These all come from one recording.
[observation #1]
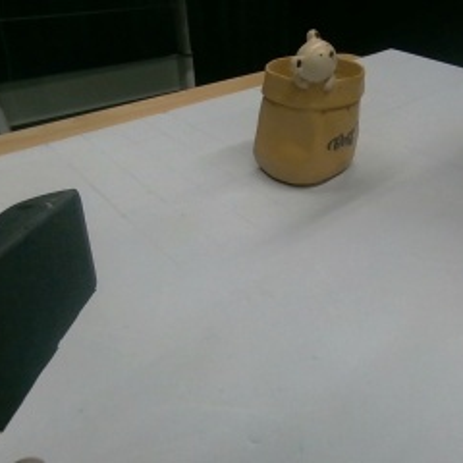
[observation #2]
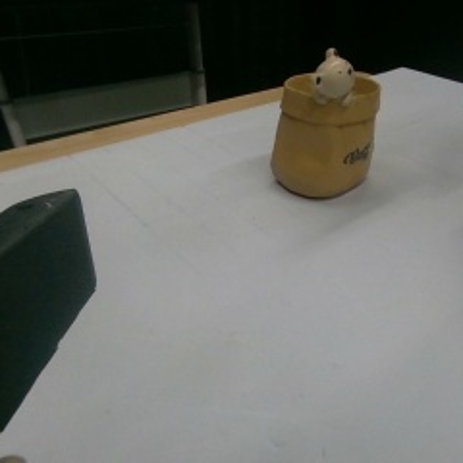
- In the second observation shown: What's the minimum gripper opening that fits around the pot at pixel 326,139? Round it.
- 0.07 m
